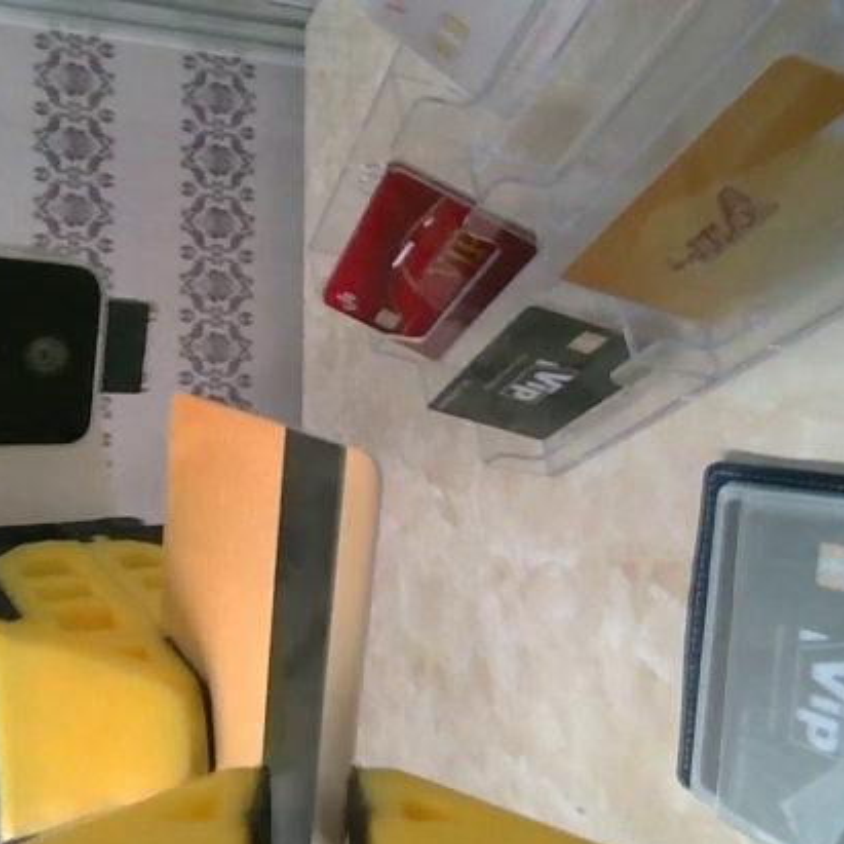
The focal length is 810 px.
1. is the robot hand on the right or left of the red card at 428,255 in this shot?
Left
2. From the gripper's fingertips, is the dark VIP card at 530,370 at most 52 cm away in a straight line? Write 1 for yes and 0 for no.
1
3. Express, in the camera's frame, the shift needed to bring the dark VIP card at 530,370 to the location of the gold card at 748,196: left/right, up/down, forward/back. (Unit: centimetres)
Right: 2.8 cm, up: 2.8 cm, back: 9.3 cm
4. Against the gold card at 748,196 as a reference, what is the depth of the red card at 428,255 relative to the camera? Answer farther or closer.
Farther
